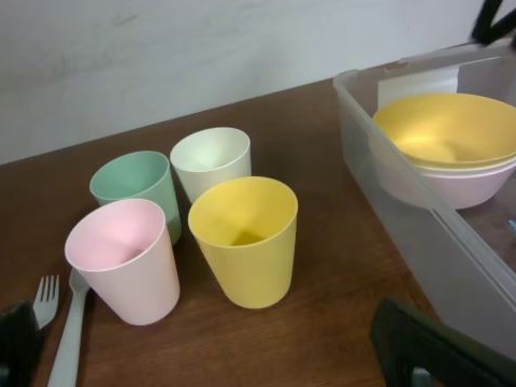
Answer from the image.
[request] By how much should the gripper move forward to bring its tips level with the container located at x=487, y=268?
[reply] 63 mm.
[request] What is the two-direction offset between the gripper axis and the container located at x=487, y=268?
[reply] Right 134 mm, then down 33 mm.
